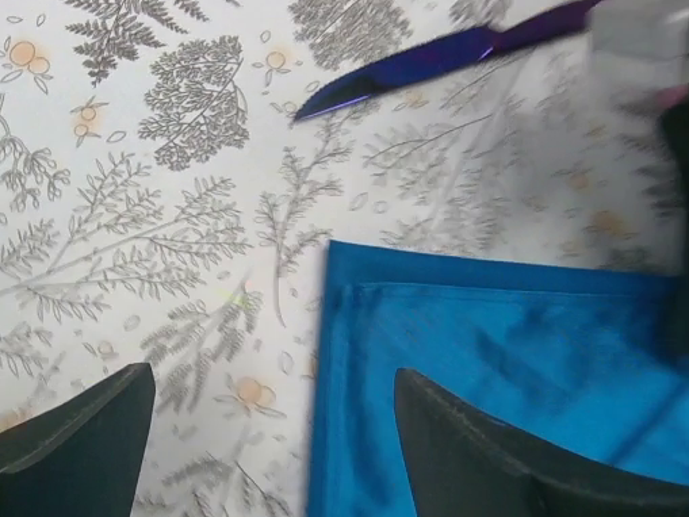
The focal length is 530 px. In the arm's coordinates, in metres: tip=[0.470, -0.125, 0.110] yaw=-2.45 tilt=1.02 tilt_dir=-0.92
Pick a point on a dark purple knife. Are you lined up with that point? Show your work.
Dark purple knife: at (463, 49)
Spot straight below the gripper: (260, 383)
Offset right in the picture ≈ 0.103 m
Offset up in the picture ≈ 0.172 m
Picture right, in the arm's axes = (cos(yaw), sin(yaw)) = (cos(-2.45), sin(-2.45)) = (-0.770, -0.638)
Picture up, in the arm's axes = (-sin(yaw), cos(yaw)) = (0.638, -0.770)
Move = offset right * picture right + offset up * picture up = 0.103 * (-0.770, -0.638) + 0.172 * (0.638, -0.770) = (0.030, -0.198) m
New position = tip + move = (0.470, -0.125) + (0.030, -0.198) = (0.500, -0.323) m
Distance to move = sqrt(0.030^2 + (-0.198)^2) = 0.200 m
Lined up (within 0.02 m)? 0.200 >= 0.02, so no
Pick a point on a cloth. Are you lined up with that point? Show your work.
Cloth: at (550, 349)
Spot straight below the gripper: (260, 383)
Offset right in the picture ≈ 0.143 m
Offset up in the picture ≈ 0.017 m
Picture right, in the arm's axes = (cos(yaw), sin(yaw)) = (cos(-2.45), sin(-2.45)) = (-0.770, -0.638)
Picture up, in the arm's axes = (-sin(yaw), cos(yaw)) = (0.638, -0.770)
Move = offset right * picture right + offset up * picture up = 0.143 * (-0.770, -0.638) + 0.017 * (0.638, -0.770) = (-0.099, -0.104) m
New position = tip + move = (0.470, -0.125) + (-0.099, -0.104) = (0.371, -0.229) m
Distance to move = sqrt((-0.099)^2 + (-0.104)^2) = 0.144 m
Lined up (within 0.02 m)? 0.144 >= 0.02, so no
